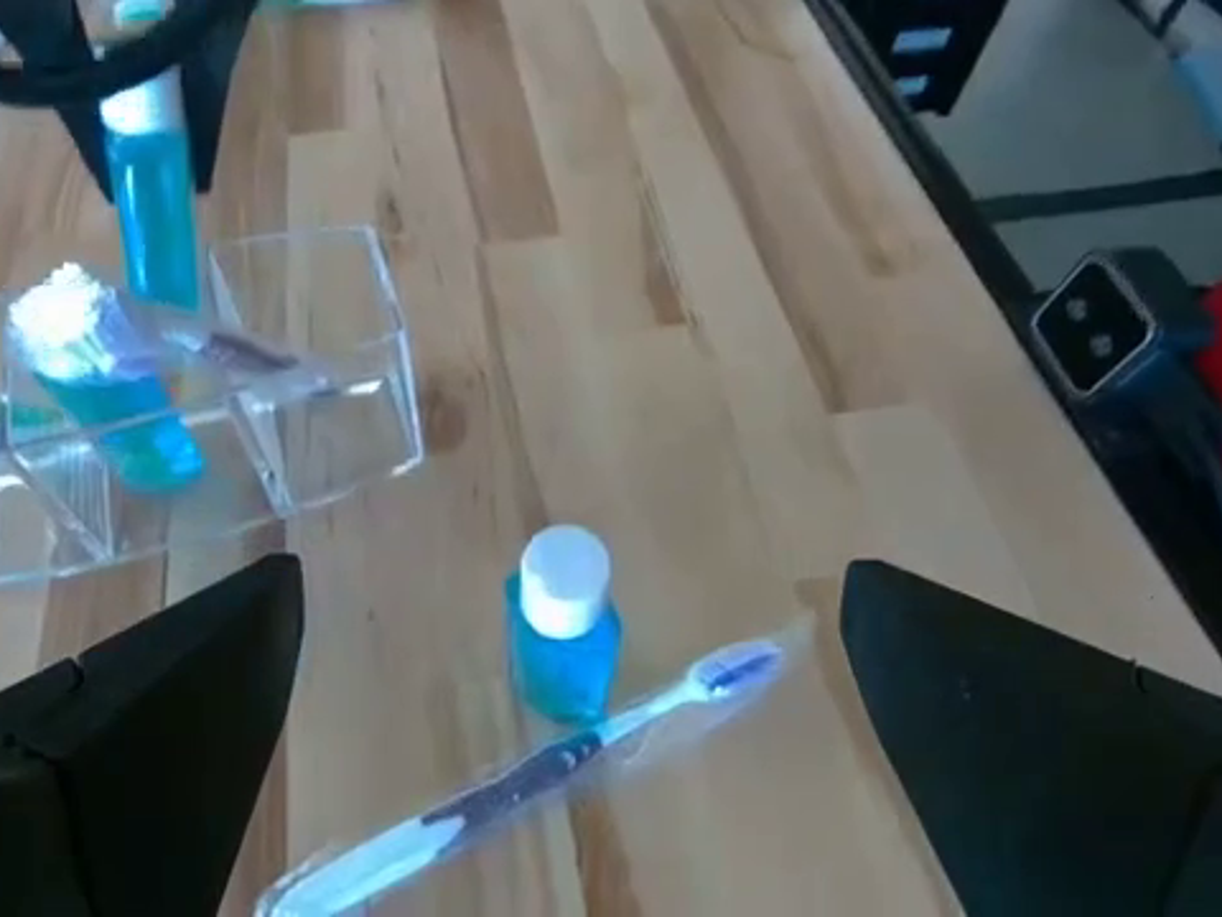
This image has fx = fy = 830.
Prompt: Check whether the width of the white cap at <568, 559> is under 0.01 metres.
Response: no

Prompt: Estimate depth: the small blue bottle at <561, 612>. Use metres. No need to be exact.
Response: 0.21 metres

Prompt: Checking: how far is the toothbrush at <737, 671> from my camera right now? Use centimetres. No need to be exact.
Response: 28 centimetres

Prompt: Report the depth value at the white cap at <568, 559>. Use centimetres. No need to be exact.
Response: 21 centimetres

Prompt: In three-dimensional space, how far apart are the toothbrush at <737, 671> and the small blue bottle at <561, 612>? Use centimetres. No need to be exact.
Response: 10 centimetres

